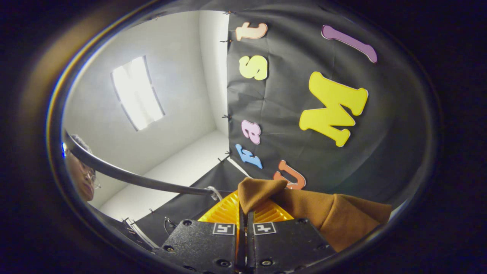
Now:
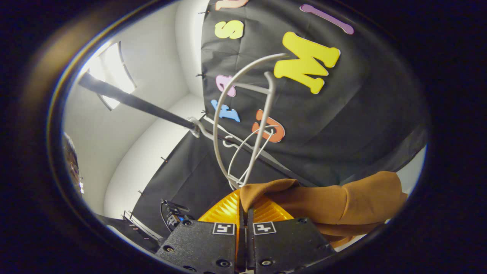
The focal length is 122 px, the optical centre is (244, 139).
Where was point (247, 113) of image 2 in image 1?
[270, 162]
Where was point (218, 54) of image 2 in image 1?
[244, 97]
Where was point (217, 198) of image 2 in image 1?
hidden
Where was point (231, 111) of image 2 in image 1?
[255, 158]
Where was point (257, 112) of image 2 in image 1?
[279, 162]
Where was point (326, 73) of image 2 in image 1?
[353, 122]
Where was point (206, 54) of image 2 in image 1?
[232, 95]
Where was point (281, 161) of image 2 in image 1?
hidden
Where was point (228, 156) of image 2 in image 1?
hidden
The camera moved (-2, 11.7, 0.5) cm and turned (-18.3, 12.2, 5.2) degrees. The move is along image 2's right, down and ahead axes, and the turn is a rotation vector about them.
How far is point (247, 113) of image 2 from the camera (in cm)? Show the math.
In image 1: (270, 162)
Lens distortion: small
With the camera's turn undone = (270, 162) rotated by (18.3, -12.2, -5.2) degrees = (244, 121)
Shift in y = 121 − 113 = 8 px, too small to triangulate
Depth by eye ≈ 96.2 cm
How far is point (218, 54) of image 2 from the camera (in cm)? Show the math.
In image 1: (244, 97)
Lens distortion: too large to triangulate
Depth by eye ≈ 67.6 cm
